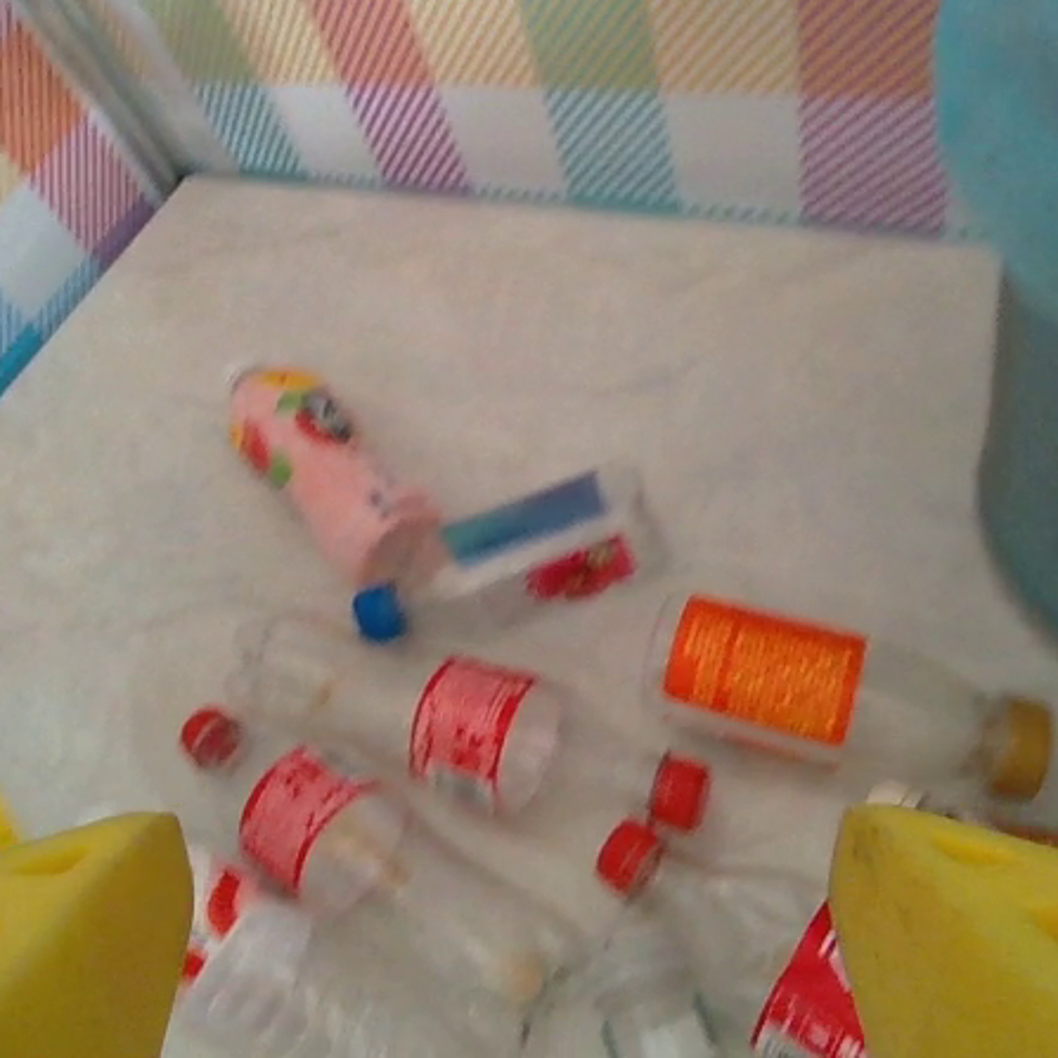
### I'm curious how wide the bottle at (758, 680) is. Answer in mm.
Looks like 53 mm.

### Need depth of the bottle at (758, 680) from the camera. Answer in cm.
About 38 cm from the camera.

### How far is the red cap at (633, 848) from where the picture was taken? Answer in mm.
374 mm or so.

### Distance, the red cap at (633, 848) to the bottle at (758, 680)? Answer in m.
Roughly 0.08 m.

